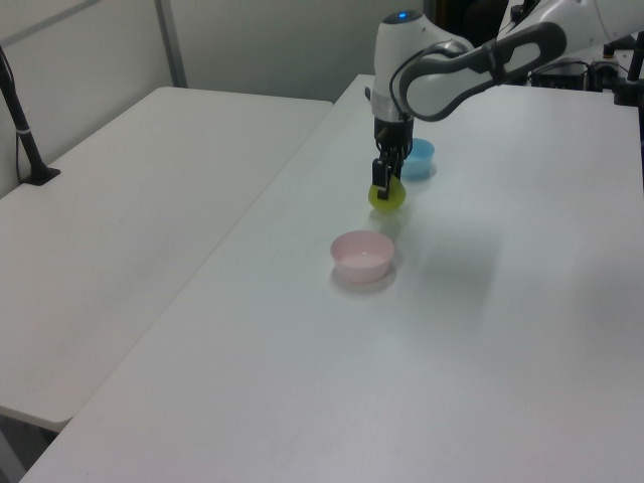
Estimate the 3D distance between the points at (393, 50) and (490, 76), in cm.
18.8
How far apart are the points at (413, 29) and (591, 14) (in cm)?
27.7
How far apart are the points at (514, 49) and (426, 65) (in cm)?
13.5
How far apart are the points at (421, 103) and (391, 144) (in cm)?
18.7
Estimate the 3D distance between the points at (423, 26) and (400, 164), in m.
0.308
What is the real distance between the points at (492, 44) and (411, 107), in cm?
15.6
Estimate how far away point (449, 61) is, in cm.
95.4
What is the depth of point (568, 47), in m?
0.892
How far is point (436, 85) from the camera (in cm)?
95.5
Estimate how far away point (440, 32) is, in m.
1.033
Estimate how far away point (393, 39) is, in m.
1.030
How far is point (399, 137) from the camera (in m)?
1.149
